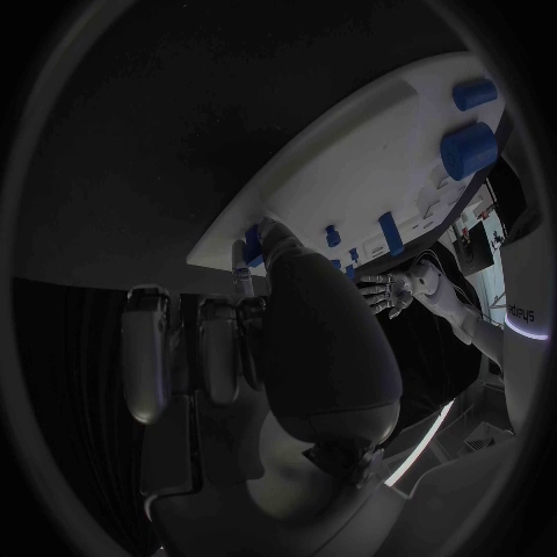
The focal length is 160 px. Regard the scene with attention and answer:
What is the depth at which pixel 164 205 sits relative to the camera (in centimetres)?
9.6

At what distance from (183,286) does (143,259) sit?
0.086 m

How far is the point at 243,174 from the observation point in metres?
0.098

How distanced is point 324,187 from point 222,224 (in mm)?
85

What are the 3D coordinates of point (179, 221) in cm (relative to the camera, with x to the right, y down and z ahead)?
(-8.1, -3.9, 11.4)

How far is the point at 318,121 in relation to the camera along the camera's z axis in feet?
0.234

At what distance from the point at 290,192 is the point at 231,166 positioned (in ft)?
0.136

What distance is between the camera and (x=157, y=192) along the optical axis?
3.33 inches

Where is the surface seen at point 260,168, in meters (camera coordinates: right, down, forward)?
(-0.010, -0.061, 0.098)

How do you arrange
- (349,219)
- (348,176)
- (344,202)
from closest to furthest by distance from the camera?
1. (348,176)
2. (344,202)
3. (349,219)

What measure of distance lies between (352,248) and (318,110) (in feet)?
0.731

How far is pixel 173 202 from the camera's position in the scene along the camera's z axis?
9.8cm

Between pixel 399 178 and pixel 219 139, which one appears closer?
pixel 219 139

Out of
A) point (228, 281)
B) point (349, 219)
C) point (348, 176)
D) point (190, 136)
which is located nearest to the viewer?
point (190, 136)

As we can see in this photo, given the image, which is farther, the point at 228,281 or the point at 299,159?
the point at 228,281

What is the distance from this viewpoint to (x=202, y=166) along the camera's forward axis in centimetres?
8.4

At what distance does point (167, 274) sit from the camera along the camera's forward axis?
17.5 centimetres

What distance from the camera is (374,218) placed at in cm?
14.9

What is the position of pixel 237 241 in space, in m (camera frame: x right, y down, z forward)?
(-0.036, -0.028, 0.148)

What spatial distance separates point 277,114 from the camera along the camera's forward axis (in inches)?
2.71

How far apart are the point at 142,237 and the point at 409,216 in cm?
35.4

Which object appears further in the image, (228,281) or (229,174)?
(228,281)

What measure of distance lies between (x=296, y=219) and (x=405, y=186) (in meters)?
0.113
